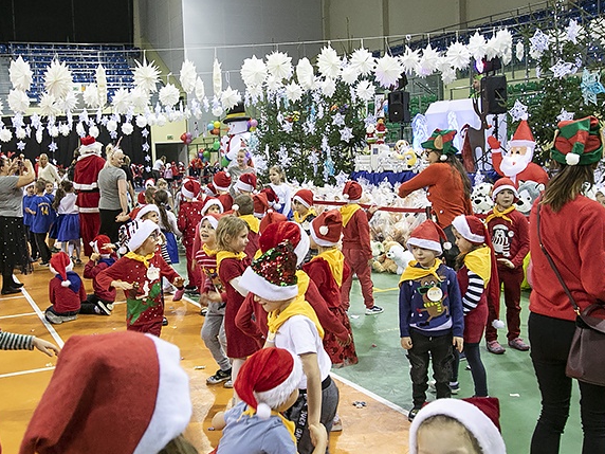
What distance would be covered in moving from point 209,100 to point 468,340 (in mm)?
17238

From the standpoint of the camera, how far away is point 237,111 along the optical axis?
761 inches

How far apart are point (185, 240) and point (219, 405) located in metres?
4.99

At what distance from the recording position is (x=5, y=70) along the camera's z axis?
21.1 m

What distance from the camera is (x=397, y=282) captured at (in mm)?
8647

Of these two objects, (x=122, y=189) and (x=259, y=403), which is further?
(x=122, y=189)

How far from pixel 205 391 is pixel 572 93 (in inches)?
236

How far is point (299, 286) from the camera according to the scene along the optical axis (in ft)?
10.3

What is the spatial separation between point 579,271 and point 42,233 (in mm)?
9328

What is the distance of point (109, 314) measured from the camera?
7496mm

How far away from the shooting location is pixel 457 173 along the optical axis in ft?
18.4

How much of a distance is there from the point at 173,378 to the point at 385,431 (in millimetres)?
3229

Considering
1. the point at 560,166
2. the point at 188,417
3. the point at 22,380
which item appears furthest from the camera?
the point at 22,380

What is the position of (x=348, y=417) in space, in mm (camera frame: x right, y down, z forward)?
(296, 1237, 4318)

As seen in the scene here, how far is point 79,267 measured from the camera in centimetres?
1051

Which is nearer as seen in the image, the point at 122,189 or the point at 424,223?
the point at 424,223

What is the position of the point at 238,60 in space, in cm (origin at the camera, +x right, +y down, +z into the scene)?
(-222, -574, 2248)

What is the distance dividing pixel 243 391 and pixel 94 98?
10.7 m

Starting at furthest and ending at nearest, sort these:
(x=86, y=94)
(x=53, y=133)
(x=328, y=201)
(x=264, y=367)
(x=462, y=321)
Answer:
(x=53, y=133) → (x=86, y=94) → (x=328, y=201) → (x=462, y=321) → (x=264, y=367)

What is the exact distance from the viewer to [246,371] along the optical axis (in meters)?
2.22

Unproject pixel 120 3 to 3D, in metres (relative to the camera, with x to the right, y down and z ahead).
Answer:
(-7.15, -8.75, 25.17)

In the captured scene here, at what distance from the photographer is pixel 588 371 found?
104 inches

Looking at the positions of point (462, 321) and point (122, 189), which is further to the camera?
point (122, 189)
